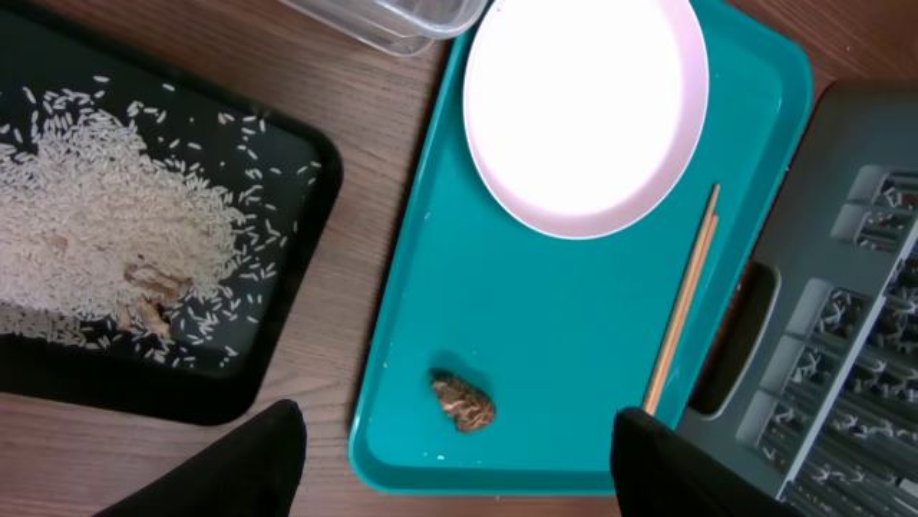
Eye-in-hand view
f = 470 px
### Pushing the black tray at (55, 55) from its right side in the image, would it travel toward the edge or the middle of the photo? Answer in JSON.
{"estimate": "the edge"}

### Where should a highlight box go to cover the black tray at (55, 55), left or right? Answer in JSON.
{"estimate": "left"}

